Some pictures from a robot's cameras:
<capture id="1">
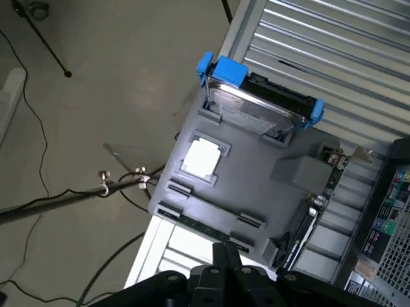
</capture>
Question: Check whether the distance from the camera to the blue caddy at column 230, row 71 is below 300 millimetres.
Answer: yes

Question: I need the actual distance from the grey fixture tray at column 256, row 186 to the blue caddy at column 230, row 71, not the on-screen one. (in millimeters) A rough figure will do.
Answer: 194 millimetres

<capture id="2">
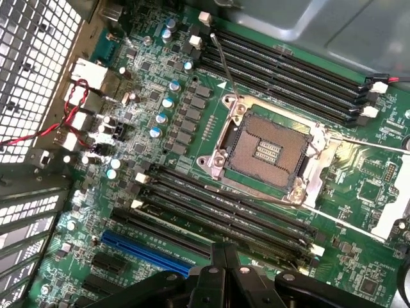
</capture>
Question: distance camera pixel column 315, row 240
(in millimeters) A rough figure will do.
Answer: 193 millimetres

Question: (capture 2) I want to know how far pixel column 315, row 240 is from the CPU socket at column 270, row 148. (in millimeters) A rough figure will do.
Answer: 80 millimetres

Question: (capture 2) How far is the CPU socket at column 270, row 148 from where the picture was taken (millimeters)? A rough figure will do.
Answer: 211 millimetres

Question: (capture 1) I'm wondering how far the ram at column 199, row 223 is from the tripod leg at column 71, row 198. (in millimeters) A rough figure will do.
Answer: 228 millimetres

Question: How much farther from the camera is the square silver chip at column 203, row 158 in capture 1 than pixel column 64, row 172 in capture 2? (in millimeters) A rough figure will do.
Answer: 140 millimetres

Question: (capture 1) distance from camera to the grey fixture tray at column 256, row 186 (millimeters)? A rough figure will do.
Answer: 362 millimetres

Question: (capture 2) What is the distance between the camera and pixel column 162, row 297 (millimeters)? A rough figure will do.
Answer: 89 millimetres

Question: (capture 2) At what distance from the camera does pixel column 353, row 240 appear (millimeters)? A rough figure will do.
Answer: 209 millimetres

